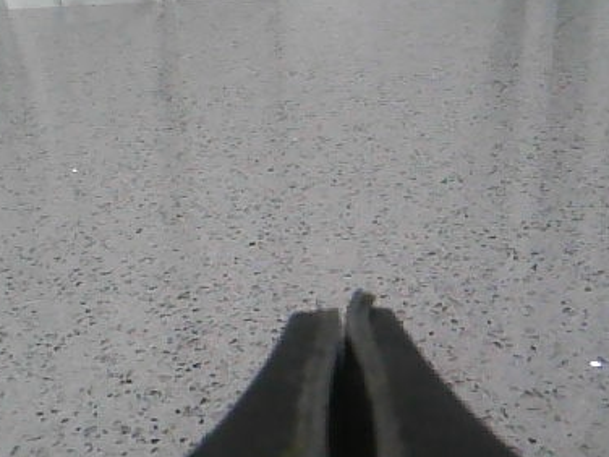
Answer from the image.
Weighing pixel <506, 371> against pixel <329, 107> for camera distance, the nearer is pixel <506, 371>.
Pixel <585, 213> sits 30.1cm from the camera.
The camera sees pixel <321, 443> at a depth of 8.6cm.
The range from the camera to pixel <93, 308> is 27.5cm.
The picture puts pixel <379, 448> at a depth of 8.3cm.
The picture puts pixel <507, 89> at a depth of 42.4cm.
